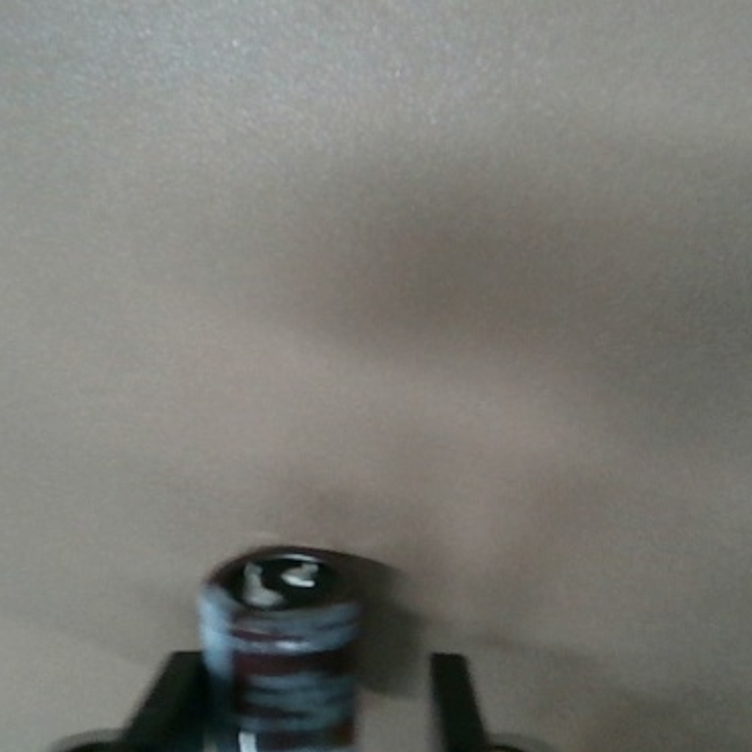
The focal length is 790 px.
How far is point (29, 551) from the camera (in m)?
0.173
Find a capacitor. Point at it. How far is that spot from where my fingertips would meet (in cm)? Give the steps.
Where the fingertips would meet: pixel (315, 723), depth ≈ 16.4 cm
Capacitor: pixel (282, 683), depth ≈ 13.9 cm
Forward = object depth - fingertip depth = 13.9 - 16.4 = -2.5 cm
Right of the fingertips ≈ -0.4 cm
Down from the fingertips ≈ -1.7 cm
Distance = sqrt(forward^2 + right^2 + down^2) = sqrt((-2.5)^2 + (-0.4)^2 + (-1.7)^2) = 3.0 cm
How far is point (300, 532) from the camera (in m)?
0.160
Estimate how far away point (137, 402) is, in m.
0.157
